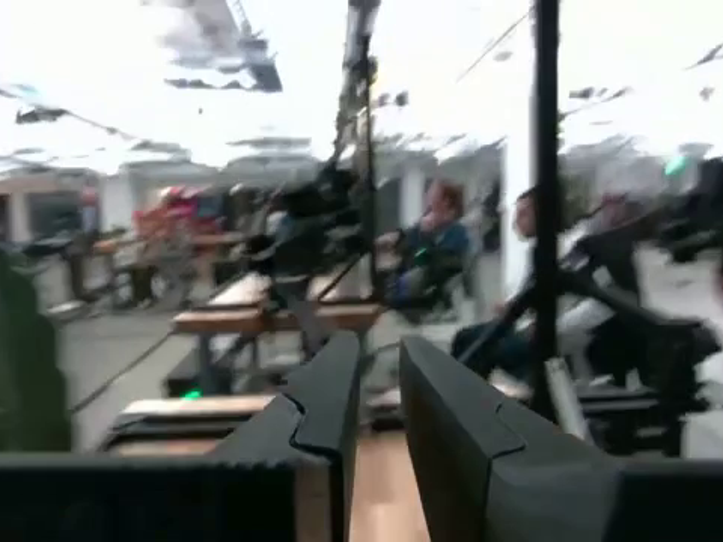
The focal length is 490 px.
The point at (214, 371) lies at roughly 205.5 centimetres from the camera.
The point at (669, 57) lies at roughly 443.6 centimetres from the camera.
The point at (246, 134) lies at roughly 541.3 centimetres from the camera.
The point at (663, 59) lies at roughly 444.4 centimetres from the camera.
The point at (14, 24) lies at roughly 402.0 centimetres from the camera.
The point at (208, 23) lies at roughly 424.1 centimetres from the camera.
